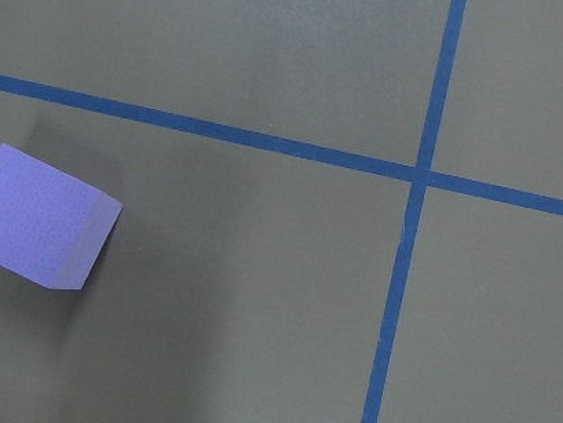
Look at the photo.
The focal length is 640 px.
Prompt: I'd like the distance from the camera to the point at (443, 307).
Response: Approximately 412 mm.

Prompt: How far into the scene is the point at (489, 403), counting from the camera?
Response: Approximately 407 mm.

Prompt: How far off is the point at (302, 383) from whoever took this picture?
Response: Approximately 403 mm.

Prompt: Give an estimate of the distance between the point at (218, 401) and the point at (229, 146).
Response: Approximately 165 mm.

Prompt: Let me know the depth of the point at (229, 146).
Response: Approximately 418 mm.

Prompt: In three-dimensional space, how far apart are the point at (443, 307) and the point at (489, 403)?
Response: Approximately 68 mm.

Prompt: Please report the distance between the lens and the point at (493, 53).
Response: Approximately 432 mm.

